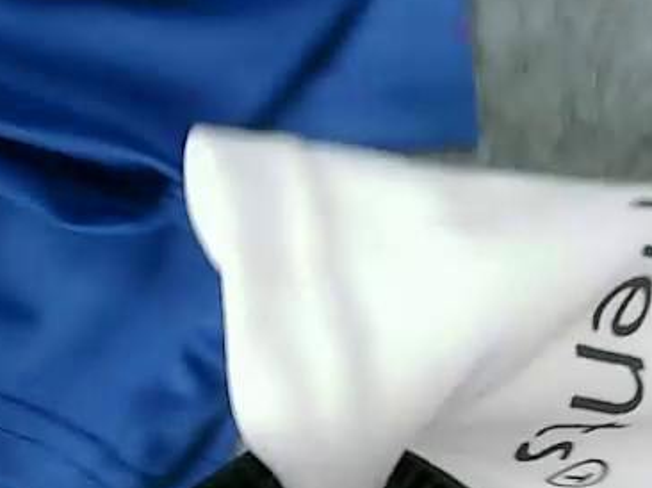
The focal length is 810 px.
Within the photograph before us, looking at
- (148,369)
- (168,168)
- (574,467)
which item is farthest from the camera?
(148,369)

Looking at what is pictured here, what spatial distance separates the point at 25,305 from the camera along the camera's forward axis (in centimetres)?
19.4

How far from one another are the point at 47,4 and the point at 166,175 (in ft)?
0.12

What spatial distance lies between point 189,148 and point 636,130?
0.10 meters

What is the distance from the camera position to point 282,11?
16.8 centimetres

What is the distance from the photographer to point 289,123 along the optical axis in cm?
18.2

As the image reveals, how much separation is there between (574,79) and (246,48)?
2.93 inches

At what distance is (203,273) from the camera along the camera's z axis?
0.19 meters

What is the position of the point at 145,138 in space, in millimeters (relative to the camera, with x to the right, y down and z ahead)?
(-32, -19, 148)

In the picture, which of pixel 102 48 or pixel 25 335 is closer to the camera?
pixel 102 48

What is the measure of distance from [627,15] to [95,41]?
0.11m

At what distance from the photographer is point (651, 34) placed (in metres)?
0.18

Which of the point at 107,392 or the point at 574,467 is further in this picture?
the point at 107,392

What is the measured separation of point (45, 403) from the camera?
0.20 m

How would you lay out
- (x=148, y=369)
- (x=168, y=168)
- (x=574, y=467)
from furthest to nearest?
(x=148, y=369) → (x=574, y=467) → (x=168, y=168)

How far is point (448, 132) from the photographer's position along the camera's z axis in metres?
0.18

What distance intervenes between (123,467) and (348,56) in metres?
0.11

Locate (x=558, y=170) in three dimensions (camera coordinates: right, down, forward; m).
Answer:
(0.055, -0.017, 0.190)

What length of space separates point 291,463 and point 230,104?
0.252 feet

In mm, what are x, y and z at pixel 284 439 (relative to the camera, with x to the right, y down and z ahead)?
(-6, 30, 123)

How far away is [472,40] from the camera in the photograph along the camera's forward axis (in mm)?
183

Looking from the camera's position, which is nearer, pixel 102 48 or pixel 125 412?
pixel 102 48

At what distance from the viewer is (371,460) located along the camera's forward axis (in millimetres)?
127
